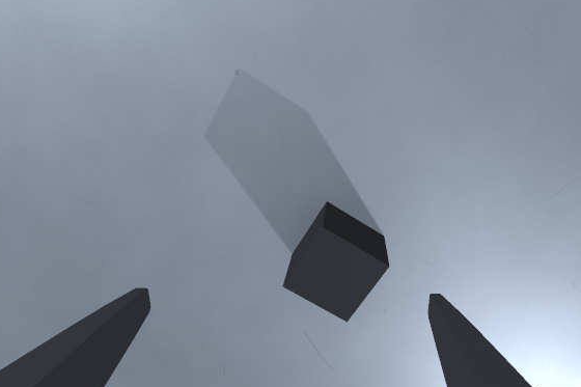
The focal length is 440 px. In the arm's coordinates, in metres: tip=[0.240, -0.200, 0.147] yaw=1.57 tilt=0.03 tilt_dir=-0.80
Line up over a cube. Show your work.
Cube: at (337, 263)
Where the gripper would land: (308, 226)
Error right in the image ~ 0.013 m
Error up in the image ~ -0.002 m
Image right, in the arm's axes = (cos(yaw), sin(yaw)) = (cos(1.57), sin(1.57)) = (0.001, 1.000)
Image up, in the arm's axes = (-sin(yaw), cos(yaw)) = (-1.000, 0.001)
Move = error right * image right + error up * image up = 0.013 * (0.001, 1.000) + (-0.002) * (-1.000, 0.001) = (0.002, 0.013) m
Goal = tip + move = (0.240, -0.200) + (0.002, 0.013) = (0.242, -0.187) m
Length of the move = sqrt(0.002**2 + 0.013**2) = 0.013 m
Lined up already (within 0.02 m)? 0.013 < 0.02, so yes
